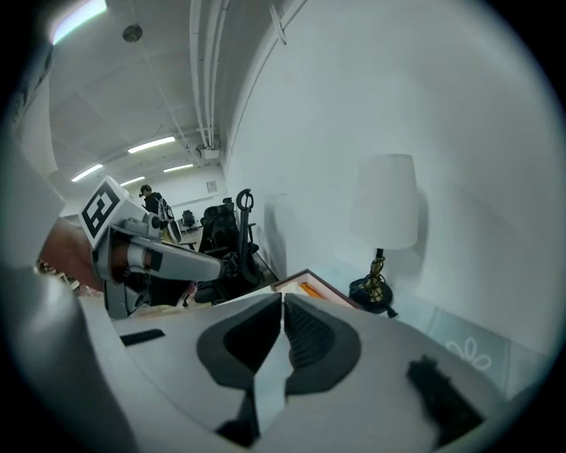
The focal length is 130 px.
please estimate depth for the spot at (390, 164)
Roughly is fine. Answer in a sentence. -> The camera depth at the spot at (390, 164) is 19 cm.
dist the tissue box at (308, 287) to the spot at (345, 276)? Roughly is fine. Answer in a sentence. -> The actual distance between the tissue box at (308, 287) and the spot at (345, 276) is close to 20 cm.
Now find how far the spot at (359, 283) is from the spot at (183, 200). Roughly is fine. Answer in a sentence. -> Measured point to point, the spot at (183, 200) and the spot at (359, 283) are 569 cm apart.
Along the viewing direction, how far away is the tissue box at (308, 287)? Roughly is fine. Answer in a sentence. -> Looking through the camera, the tissue box at (308, 287) is about 35 cm away.
